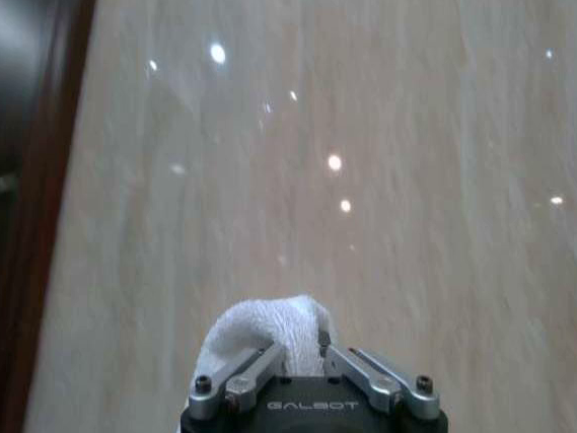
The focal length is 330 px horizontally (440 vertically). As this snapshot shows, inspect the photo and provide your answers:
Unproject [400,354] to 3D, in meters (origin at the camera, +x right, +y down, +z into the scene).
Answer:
(0.082, 0.076, 0.238)

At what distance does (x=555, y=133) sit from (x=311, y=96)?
187 millimetres

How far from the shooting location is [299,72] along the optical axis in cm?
29.6

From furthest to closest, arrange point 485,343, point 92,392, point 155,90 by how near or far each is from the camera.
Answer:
point 155,90 > point 92,392 > point 485,343

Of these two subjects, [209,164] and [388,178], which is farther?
[209,164]

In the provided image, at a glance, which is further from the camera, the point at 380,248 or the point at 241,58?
the point at 241,58

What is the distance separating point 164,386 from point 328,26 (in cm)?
27.3

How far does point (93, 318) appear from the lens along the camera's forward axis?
0.29m

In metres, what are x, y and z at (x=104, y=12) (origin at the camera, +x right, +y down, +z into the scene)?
(-0.194, -0.161, 0.349)

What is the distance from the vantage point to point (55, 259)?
30.5cm

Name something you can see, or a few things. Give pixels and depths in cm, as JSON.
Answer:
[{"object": "towel", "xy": [267, 329], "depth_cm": 18.7}]

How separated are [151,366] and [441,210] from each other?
25.4cm

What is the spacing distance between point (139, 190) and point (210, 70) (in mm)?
107

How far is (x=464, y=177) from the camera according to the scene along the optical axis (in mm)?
255

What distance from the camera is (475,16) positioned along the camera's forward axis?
276 millimetres

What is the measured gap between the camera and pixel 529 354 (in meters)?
0.23

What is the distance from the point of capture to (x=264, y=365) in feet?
0.48

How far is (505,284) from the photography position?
9.30 inches
